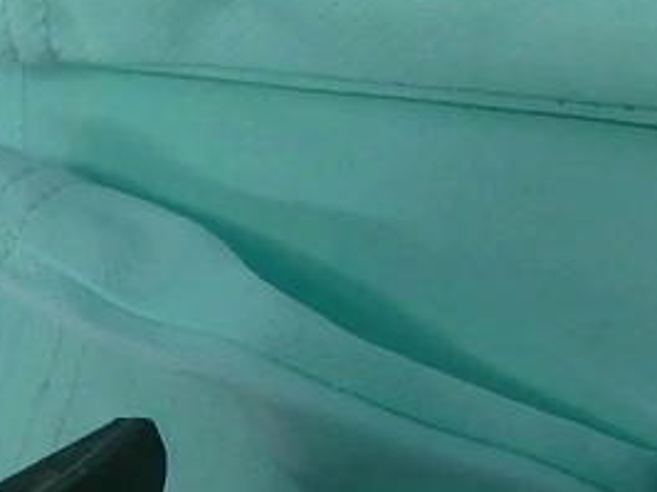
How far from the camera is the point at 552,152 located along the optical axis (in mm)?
152

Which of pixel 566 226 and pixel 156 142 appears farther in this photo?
pixel 156 142

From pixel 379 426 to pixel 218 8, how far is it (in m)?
0.073

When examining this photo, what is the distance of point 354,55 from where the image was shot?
159mm

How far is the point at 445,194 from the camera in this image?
6.32 inches

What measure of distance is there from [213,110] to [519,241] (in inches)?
2.36

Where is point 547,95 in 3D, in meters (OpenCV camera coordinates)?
(0.035, -0.024, 0.150)

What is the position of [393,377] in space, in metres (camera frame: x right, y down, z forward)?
(0.011, 0.021, 0.154)

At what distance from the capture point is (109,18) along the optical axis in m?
0.170

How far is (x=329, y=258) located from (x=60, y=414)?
0.063 meters

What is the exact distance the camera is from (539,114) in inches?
6.00

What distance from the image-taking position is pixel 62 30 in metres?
0.173

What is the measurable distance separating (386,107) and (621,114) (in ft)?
0.130

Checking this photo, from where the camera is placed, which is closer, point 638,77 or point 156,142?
point 638,77

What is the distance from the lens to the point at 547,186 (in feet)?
0.503

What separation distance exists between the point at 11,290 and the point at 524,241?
89 millimetres

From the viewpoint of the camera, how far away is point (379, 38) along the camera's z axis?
15.7cm

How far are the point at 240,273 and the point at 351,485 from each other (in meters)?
0.040

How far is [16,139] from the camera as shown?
0.633 feet

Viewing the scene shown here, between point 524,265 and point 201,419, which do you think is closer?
point 524,265

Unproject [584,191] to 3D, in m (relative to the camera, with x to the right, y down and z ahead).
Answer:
(0.041, -0.009, 0.151)
